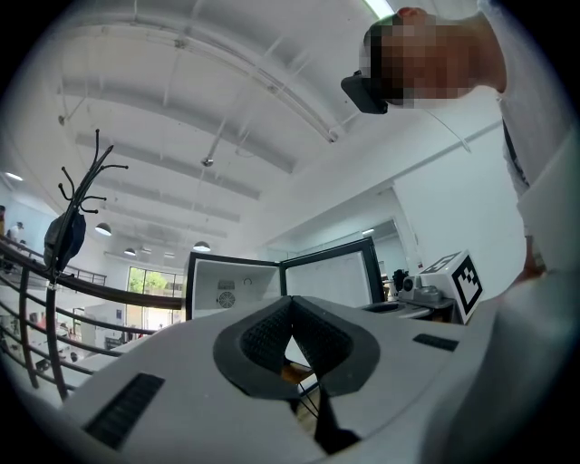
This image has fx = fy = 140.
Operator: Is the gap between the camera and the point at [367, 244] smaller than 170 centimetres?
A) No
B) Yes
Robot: B
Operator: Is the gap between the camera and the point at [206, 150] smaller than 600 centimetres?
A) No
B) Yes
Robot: B
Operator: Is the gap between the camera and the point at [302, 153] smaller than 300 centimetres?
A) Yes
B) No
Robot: B
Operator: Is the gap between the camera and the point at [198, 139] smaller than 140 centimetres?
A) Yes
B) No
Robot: B
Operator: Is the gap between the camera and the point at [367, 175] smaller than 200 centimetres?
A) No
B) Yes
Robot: A
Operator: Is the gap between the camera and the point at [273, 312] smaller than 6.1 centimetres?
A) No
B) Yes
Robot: A
